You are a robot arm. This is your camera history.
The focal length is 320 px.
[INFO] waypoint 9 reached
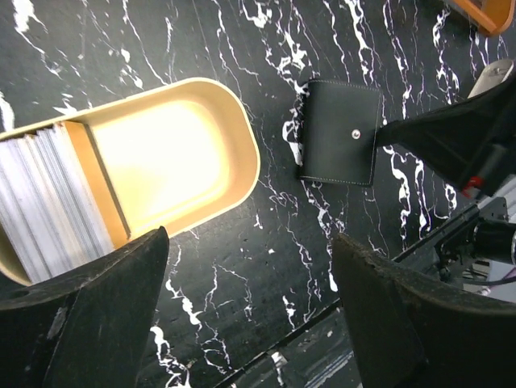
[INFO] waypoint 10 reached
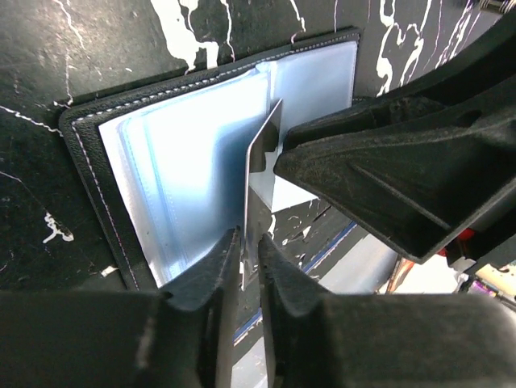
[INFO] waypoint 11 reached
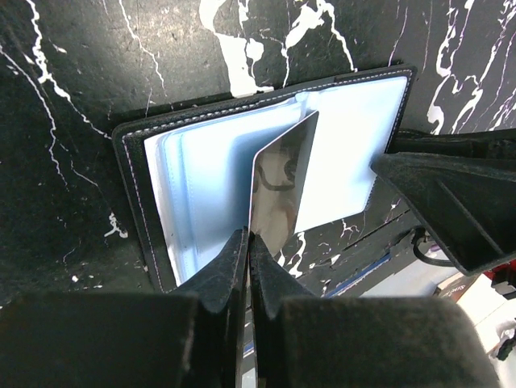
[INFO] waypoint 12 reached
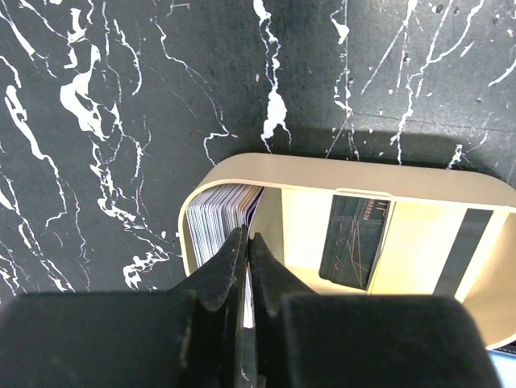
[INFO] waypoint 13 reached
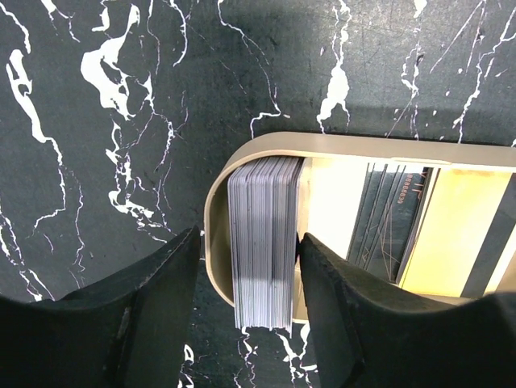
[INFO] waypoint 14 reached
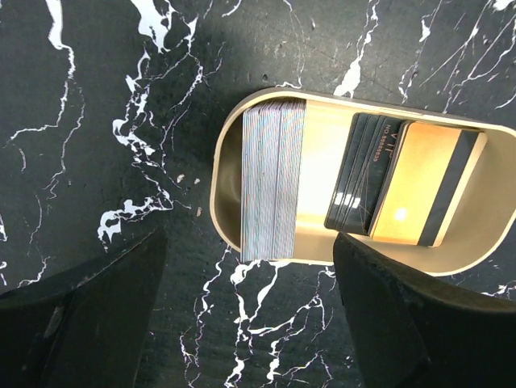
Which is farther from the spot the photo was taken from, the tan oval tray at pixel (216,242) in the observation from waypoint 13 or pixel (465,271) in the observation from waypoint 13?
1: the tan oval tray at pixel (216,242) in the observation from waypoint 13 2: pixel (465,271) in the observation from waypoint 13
2
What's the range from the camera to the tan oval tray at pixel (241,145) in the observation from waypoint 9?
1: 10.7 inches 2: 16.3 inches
1
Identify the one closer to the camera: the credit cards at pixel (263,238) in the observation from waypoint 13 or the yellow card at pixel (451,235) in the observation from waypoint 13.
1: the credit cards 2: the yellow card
1
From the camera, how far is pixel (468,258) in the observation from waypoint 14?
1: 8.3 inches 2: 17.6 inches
1
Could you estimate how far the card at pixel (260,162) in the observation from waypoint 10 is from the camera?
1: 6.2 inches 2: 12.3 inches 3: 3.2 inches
1
